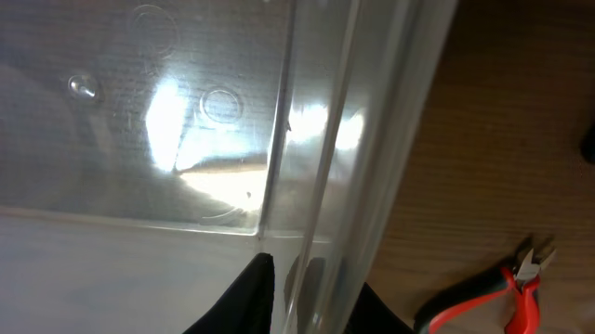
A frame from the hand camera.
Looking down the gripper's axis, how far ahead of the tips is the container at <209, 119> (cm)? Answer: 6.6
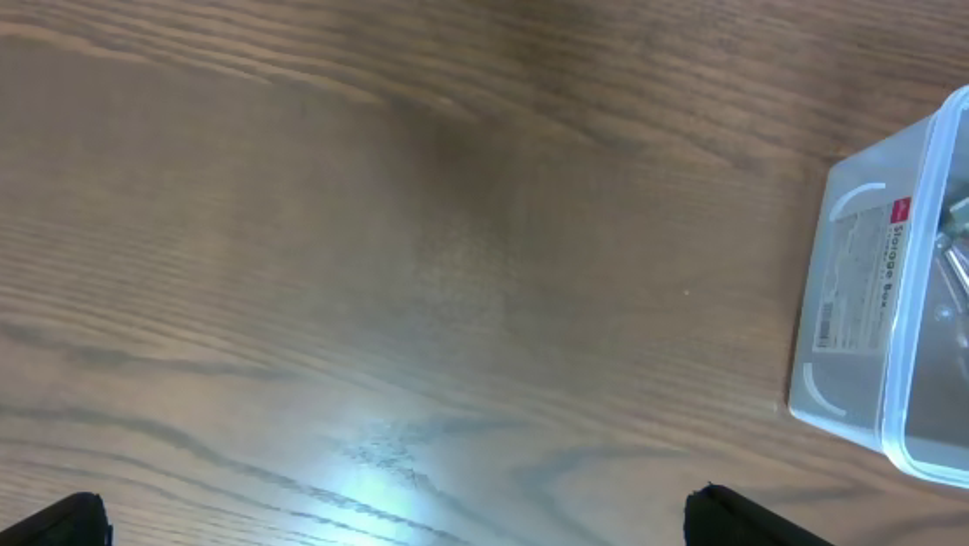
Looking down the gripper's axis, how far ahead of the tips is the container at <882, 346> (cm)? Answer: 15.9
